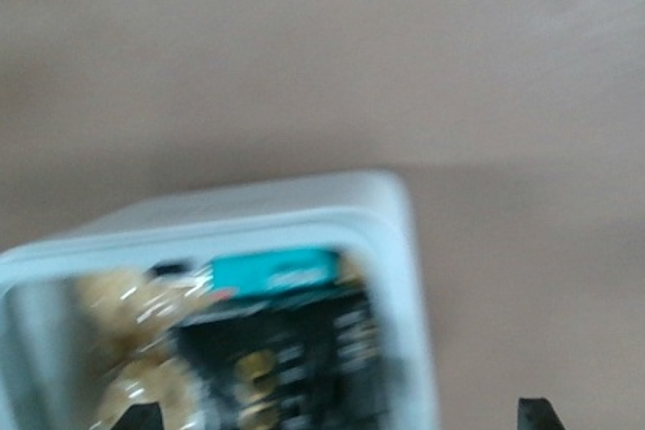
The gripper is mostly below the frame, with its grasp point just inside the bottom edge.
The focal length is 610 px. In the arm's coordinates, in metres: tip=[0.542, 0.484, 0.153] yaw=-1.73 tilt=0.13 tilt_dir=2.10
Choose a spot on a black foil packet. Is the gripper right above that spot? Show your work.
Black foil packet: pixel (287, 365)
Where the gripper would land: (359, 351)
Offset right in the picture ≈ -0.024 m
Offset up in the picture ≈ -0.006 m
Picture right, in the arm's axes = (cos(yaw), sin(yaw)) = (cos(-1.73), sin(-1.73)) = (-0.159, -0.987)
Picture up, in the arm's axes = (-sin(yaw), cos(yaw)) = (0.987, -0.159)
Move = offset right × picture right + offset up × picture up = -0.024 × (-0.159, -0.987) + (-0.006) × (0.987, -0.159) = (-0.002, 0.025) m
Goal = tip + move = (0.542, 0.484) + (-0.002, 0.025) = (0.540, 0.509) m
Length of the move = √((-0.002)² + 0.025²) = 0.025 m
Lined up (within 0.02 m)? 0.025 ≥ 0.02, so no
